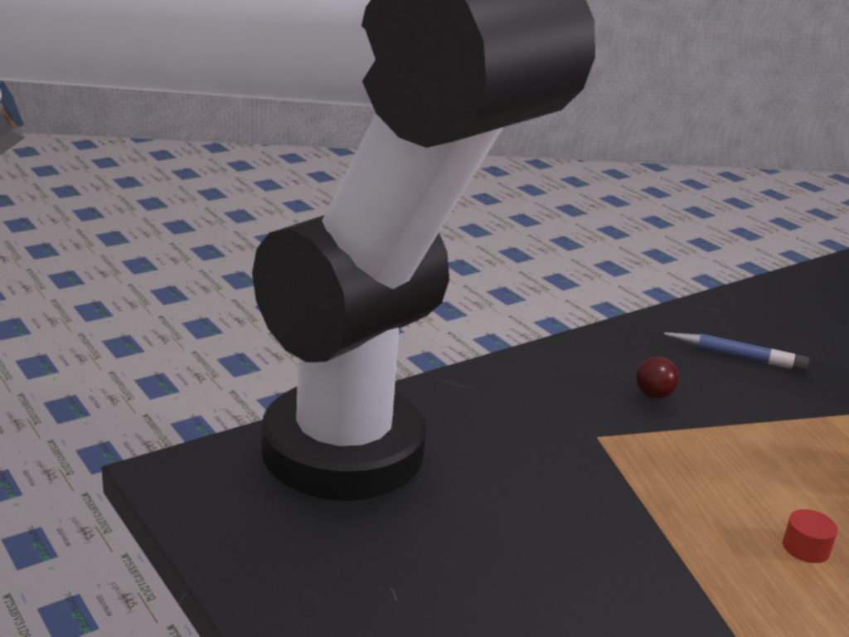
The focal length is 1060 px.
camera depth of the cap at (809, 536): 79.4 centimetres
nearer to lens (the surface at (375, 396) / the marker at (744, 351)): the surface at (375, 396)
distance camera to the ball at (657, 377): 97.8 centimetres
depth reading for the surface at (411, 343): 239.0 centimetres
the surface at (381, 333) depth from viewpoint: 79.8 centimetres
the marker at (744, 351) ↔ the cap at (809, 536) distance: 31.3 centimetres
camera depth of the surface at (54, 78): 76.0 centimetres
the surface at (719, 336) distance from viewpoint: 112.6 centimetres
